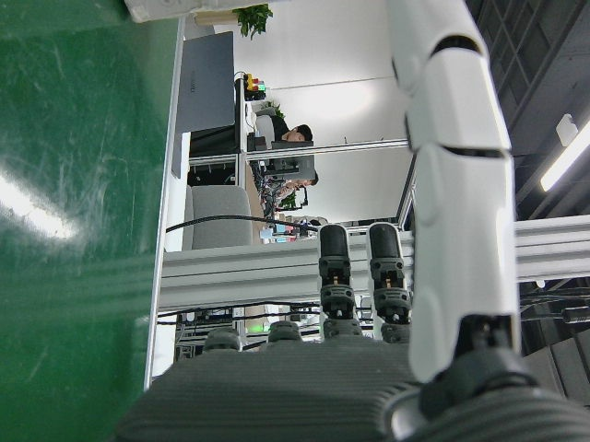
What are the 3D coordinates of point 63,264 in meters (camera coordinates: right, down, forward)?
(-0.105, 0.018, 0.192)

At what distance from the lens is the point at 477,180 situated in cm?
9.9

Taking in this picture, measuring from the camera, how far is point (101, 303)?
0.23 meters

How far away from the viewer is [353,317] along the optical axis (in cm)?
21.1

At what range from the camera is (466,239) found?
9.6cm

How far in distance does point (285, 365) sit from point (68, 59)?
0.19 m

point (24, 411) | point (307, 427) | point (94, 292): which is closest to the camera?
point (307, 427)

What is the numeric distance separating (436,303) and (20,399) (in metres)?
0.15

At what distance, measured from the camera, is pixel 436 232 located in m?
0.10

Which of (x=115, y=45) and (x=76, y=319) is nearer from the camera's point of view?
(x=76, y=319)

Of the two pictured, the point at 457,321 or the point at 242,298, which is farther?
the point at 242,298

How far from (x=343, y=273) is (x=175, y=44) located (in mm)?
329

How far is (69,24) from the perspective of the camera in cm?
21.7

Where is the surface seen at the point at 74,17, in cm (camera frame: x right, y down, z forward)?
(-11.6, -10.8, 22.2)

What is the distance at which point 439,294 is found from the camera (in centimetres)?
9.7

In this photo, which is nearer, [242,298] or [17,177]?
[17,177]

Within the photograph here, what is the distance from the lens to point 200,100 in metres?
1.11

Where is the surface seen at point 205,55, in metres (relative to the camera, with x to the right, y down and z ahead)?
(-0.249, -0.460, 1.166)

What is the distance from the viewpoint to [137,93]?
30.9 cm

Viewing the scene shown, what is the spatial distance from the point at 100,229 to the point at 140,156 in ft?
0.29

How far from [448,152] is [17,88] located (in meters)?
0.17

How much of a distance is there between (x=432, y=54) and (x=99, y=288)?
0.20 metres

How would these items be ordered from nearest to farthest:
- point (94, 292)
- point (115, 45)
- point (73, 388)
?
point (73, 388) < point (94, 292) < point (115, 45)
